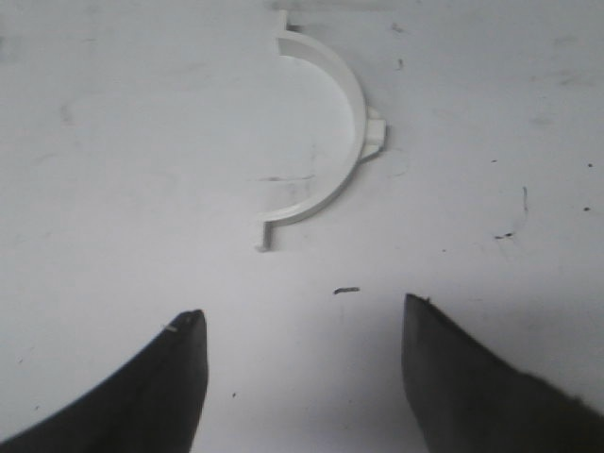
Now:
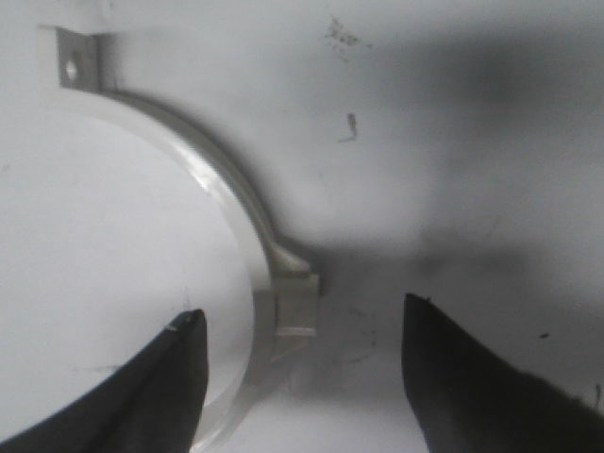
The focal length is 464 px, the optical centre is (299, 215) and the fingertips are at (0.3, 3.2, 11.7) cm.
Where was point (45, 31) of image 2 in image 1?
[279, 10]
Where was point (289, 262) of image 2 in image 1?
[373, 114]
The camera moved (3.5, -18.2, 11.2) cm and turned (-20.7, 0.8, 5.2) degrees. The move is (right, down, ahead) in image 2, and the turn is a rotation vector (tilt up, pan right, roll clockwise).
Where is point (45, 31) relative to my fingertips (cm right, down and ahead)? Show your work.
Same point in image 1: (279, 10)
Lens distortion: small
With the camera's turn undone = (279, 10) rotated by (20.7, -0.8, -5.2) degrees = (233, -237)
Parallax in y = -237 - 31 = -268 px
Pixels from centre = -237 - 215 = -452 px
Depth = (focal length * move down - pixels from centre * move ahead) / parallax = (464 * (-18.2) - (-452) * 11.2) / (-268) = (-8444.8 - (-5062.4)) / (-268) = -3382.4 / (-268) = 12.6 cm
Right of the camera = (x - centre x) * depth / focal length = (45 - 299) * 12.6 / 464 = -6.9 cm
Down from the camera = (y - centre y) * depth / focal length = (31 - 215) * 12.6 / 464 = -5.0 cm
Offset = (right, down, depth) - fingertips = (-6.9, -5.0, 12.6) - (0.3, 3.2, 11.7) = (-7.2, -8.2, 0.9) cm
Between the fingers? no
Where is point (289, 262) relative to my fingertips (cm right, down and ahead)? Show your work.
Same point in image 1: (373, 114)
Lens distortion: small
With the camera's turn undone = (373, 114) rotated by (20.7, -0.8, -5.2) degrees = (359, -93)
Parallax in y = -93 - 262 = -355 px
Pixels from centre = -93 - 215 = -308 px
Depth = (focal length * move down - pixels from centre * move ahead) / parallax = (464 * (-18.2) - (-308) * 11.2) / (-355) = (-8444.8 - (-3449.6)) / (-355) = -4995.2 / (-355) = 14.1 cm
Right of the camera = (x - centre x) * depth / focal length = (289 - 299) * 14.1 / 464 = -0.3 cm
Down from the camera = (y - centre y) * depth / focal length = (262 - 215) * 14.1 / 464 = 1.4 cm
Offset = (right, down, depth) - fingertips = (-0.3, 1.4, 14.1) - (0.3, 3.2, 11.7) = (-0.6, -1.8, 2.4) cm
Between the fingers? no
